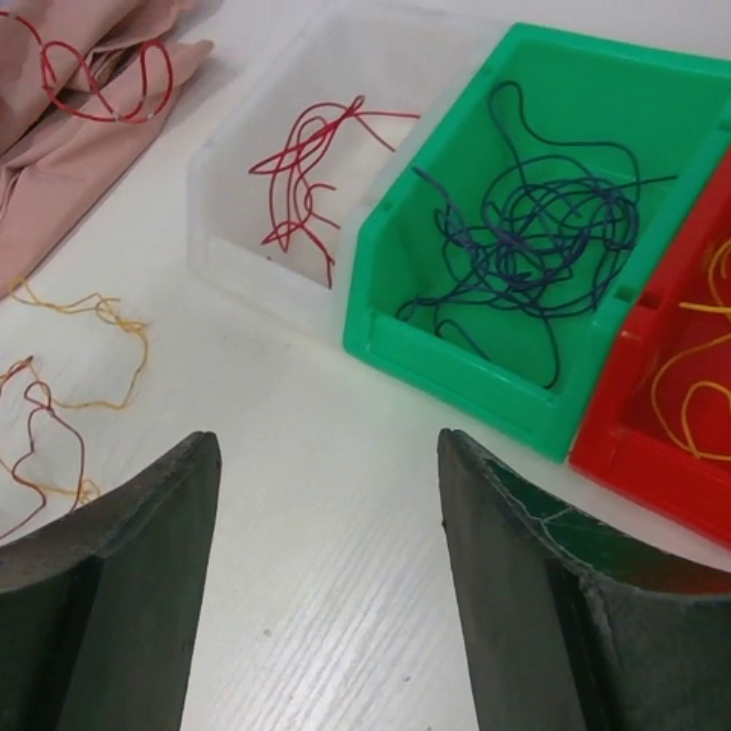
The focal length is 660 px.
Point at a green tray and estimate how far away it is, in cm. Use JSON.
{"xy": [655, 99], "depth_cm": 30.5}
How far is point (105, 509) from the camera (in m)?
0.10
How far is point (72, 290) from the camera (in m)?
0.46
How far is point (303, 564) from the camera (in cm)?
32.1
